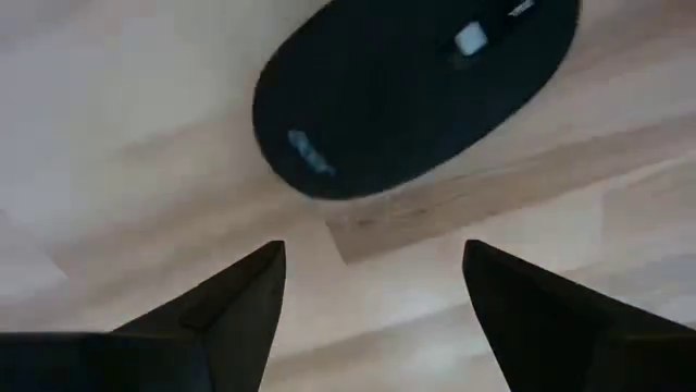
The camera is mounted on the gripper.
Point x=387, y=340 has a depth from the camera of 18 cm.
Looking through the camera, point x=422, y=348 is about 18 cm away.
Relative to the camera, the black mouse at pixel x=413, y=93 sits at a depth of 11 cm.
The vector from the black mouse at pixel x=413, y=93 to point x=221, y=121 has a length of 7 cm.
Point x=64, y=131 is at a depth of 13 cm.
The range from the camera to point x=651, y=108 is 12 cm.
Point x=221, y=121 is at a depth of 12 cm.
